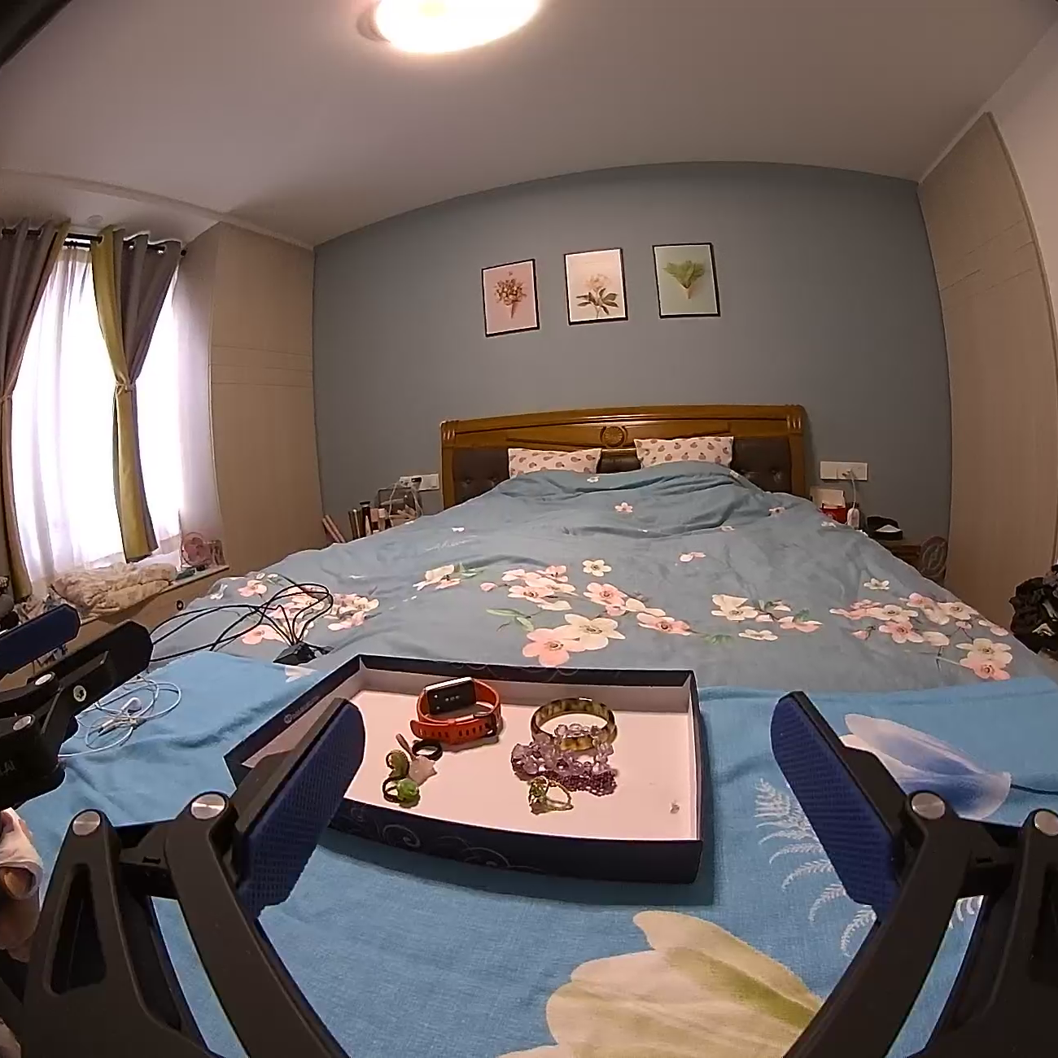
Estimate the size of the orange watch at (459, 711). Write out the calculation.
Actual size ≈ 6.8 cm
Edge pixels: (416, 716), (500, 707)
Size in the image = √((500 - 416)² + (716 - 707)²) = 84 px
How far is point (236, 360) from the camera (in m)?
2.099
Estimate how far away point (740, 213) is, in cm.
193.4
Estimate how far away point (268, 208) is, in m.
1.844
